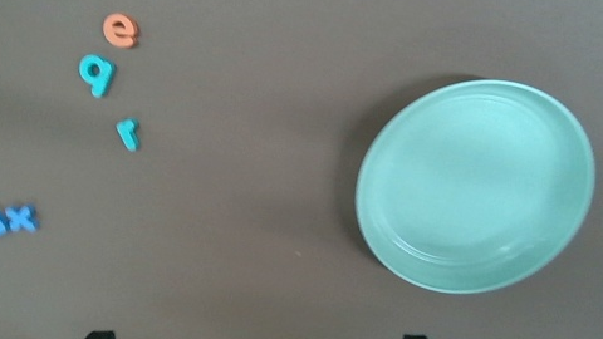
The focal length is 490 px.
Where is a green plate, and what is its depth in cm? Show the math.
Position in the image: (475, 182)
Opposite edges: (357, 187), (593, 187)
Span in the image = 593 - 357 = 236 px
Physical span: about 19.8 cm
Distance = focal length * physical span / span in the image = 490 * 19.8 / 236 = 41.1 cm
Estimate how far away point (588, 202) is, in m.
0.409
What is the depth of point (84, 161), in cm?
44.2
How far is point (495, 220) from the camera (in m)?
0.442
